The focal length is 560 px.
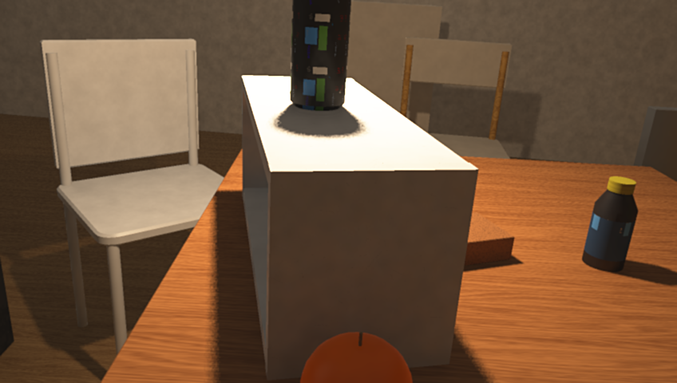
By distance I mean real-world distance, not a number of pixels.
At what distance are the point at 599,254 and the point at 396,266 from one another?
0.368 metres

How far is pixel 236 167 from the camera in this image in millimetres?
1006

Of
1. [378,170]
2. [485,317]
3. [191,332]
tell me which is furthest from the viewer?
[485,317]

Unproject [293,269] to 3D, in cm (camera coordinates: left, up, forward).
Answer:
(3.6, -6.1, 43.9)

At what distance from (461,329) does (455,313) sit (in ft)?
0.270

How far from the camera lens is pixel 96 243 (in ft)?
7.335

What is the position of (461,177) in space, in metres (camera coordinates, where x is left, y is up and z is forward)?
(-0.098, 0.011, 0.441)

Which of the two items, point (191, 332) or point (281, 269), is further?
point (191, 332)

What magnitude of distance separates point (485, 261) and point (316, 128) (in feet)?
0.989

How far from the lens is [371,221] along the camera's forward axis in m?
0.438

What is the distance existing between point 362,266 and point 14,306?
1.732 metres

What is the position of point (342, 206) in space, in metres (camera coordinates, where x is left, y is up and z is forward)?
(-0.003, -0.011, 0.428)

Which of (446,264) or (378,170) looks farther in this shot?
(446,264)

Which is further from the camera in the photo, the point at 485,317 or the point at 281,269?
the point at 485,317

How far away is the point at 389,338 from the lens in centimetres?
48.2

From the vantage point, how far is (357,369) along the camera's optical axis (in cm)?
37.8

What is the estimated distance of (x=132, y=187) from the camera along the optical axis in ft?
5.125

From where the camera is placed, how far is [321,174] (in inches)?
16.36

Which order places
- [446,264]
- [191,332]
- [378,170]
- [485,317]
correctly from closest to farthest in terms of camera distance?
[378,170] → [446,264] → [191,332] → [485,317]

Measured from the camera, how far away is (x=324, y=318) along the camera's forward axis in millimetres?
461

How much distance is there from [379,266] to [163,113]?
54.08 inches

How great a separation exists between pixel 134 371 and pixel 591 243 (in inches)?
21.69

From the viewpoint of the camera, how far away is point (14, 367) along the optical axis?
1.515m
